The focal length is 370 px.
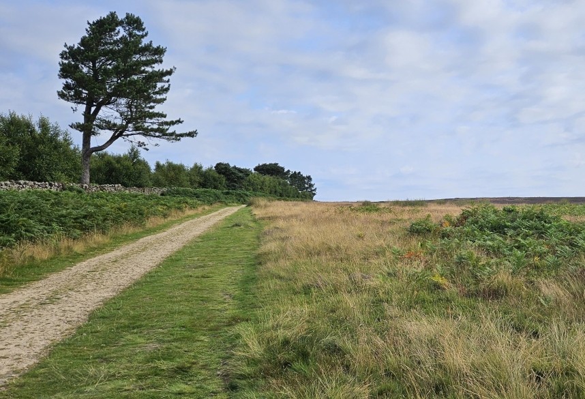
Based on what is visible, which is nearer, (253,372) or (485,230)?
(253,372)

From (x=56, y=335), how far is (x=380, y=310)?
462 centimetres

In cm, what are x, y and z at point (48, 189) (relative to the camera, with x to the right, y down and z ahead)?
(-1468, -57, 2233)

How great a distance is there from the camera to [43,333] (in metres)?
5.29

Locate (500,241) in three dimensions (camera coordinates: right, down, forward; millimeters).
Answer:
(5293, 1074, 9422)

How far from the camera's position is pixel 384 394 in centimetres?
328

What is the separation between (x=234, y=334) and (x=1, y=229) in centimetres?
934

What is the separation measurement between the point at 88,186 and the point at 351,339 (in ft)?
108

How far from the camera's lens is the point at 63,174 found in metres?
36.8

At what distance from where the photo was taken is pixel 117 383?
375 cm

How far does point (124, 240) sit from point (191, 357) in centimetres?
1241

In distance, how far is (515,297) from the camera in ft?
18.5

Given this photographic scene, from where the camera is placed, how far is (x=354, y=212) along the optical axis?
26594 millimetres

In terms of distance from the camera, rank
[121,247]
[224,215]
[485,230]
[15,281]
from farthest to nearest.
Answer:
1. [224,215]
2. [121,247]
3. [485,230]
4. [15,281]

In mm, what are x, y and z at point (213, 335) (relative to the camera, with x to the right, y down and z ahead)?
(-1072, 1856, 5047)

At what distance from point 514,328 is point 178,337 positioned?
4336mm

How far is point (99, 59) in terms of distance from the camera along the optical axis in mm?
31594

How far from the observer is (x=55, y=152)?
35531 millimetres

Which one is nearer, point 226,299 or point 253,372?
point 253,372

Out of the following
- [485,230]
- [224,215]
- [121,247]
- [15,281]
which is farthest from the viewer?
[224,215]

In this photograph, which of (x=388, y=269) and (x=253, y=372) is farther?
(x=388, y=269)

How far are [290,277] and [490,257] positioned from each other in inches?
177

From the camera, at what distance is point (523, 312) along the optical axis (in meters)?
5.02
